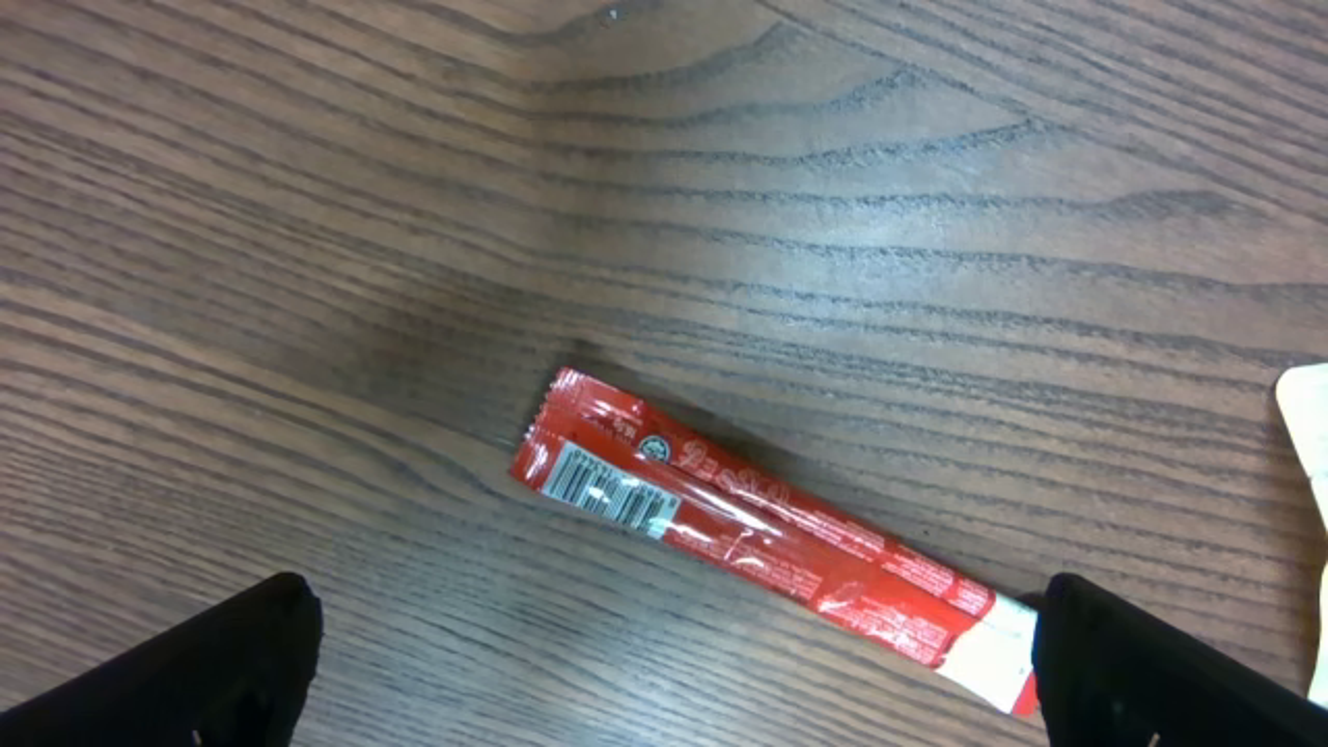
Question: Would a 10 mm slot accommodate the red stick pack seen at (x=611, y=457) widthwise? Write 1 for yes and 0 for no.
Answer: 0

